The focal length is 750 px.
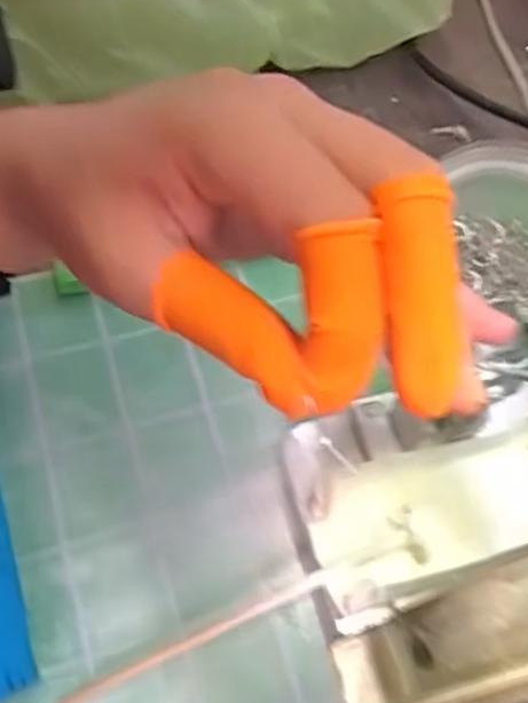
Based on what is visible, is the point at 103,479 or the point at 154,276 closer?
the point at 154,276

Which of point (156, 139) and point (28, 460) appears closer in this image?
point (156, 139)

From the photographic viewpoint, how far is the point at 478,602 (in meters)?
0.147

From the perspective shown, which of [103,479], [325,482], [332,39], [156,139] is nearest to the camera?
[156,139]

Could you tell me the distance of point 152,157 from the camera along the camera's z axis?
196 mm

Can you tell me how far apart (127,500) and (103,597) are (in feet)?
0.140

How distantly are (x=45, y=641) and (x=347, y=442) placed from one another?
151mm

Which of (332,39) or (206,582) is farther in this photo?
(332,39)

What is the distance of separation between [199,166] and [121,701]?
219 millimetres

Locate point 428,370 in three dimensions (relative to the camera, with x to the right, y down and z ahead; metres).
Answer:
(0.040, 0.005, 0.180)

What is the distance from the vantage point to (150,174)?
0.197m

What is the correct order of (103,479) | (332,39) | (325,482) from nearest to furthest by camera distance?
(325,482)
(103,479)
(332,39)

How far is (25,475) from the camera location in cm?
34.4

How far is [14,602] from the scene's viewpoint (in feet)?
0.976

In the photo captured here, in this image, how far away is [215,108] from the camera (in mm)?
188

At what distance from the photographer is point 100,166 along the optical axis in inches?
8.12

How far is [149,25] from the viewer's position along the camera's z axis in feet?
1.325

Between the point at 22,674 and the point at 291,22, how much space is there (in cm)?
35.8

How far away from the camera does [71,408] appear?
1.176 feet

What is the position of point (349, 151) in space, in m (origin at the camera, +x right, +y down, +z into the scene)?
(0.022, -0.051, 0.190)

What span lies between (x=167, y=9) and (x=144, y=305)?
25.9 cm

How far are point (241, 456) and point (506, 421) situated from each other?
12.3 centimetres

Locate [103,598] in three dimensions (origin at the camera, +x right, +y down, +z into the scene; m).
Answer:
(-0.068, 0.105, 0.319)
